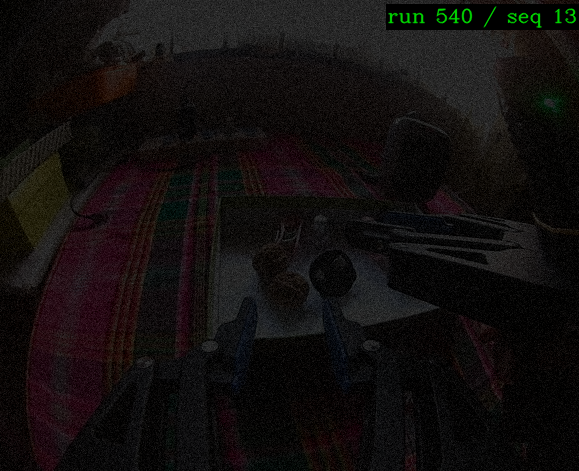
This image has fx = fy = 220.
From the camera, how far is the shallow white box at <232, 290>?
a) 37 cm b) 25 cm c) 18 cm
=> c
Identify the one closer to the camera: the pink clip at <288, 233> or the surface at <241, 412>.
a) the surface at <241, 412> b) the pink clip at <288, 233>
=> a
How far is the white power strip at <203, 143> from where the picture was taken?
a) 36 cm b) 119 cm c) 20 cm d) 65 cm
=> a
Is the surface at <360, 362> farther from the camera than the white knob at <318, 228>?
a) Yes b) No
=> b
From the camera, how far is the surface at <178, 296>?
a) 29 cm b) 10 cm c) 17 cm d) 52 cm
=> c
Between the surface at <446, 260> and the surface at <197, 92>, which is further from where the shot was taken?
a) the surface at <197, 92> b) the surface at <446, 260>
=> a
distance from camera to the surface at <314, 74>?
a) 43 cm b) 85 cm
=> a
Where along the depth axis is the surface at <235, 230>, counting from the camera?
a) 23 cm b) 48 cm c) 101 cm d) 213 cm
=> a
